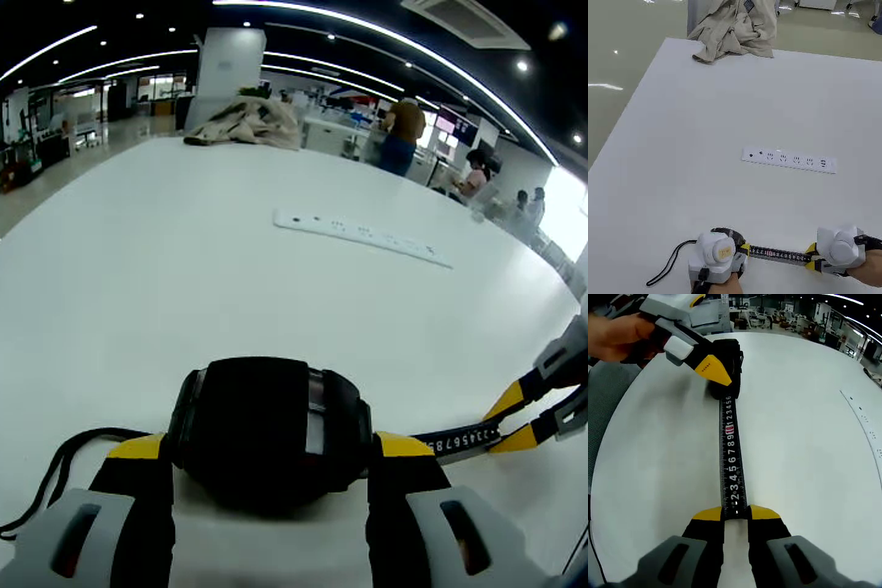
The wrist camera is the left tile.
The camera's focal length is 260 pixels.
**Checking: how far is the tape measure located at <270, 424> from my camera right now? Reply in plain English.**
Close to 0.067 m.

**Using depth, how far is the tape measure located at <270, 424> from the surface at <64, 254>? Reply in plain English.**
Around 0.311 m, point to point.

**is the surface at <488, 362> behind the surface at <364, 374> depth-wise**
Yep

